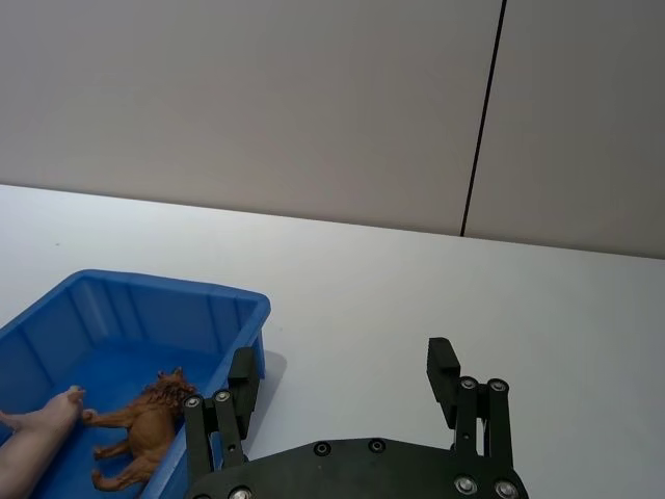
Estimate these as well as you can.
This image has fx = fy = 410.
Distance of the spot at (x=136, y=185) from the lens? No need to be exact.
23 inches
I'd like to know how much farther the spot at (x=469, y=183) is than the spot at (x=586, y=97) from where the camera is. No need to be exact.
3 inches
From where this photo was taken, how far away is the spot at (x=490, y=286)? No need to be exact.
17 inches
What depth would a depth sensor at the camera report for the spot at (x=314, y=192)? No need to be exact.
22 inches
If you measured straight from the spot at (x=136, y=185) to the spot at (x=469, y=183) with a ruler, what would you get? No need to be exact.
18 inches
I want to know how far the spot at (x=586, y=97) is from the spot at (x=171, y=176). No need to be exact.
20 inches
Please give distance of the spot at (x=414, y=188) from the spot at (x=314, y=192). No need to be exact.
5 inches
Tell me the distance from the camera to the spot at (x=171, y=176). No need to be exact.
23 inches
